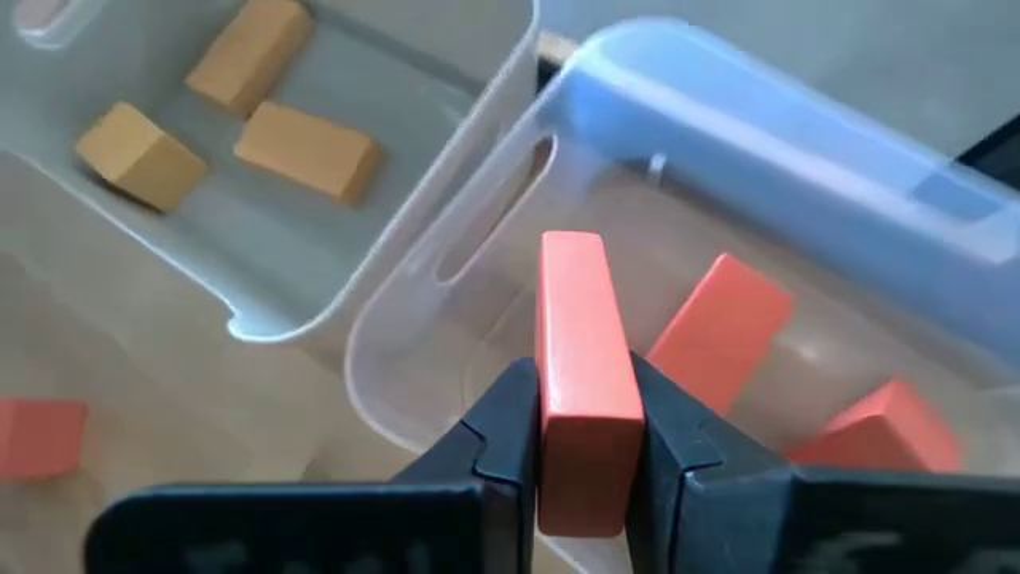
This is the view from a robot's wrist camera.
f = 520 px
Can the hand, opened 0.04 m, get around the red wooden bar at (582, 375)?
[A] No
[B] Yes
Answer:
[B]
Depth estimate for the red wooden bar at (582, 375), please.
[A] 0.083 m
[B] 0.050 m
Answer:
[A]
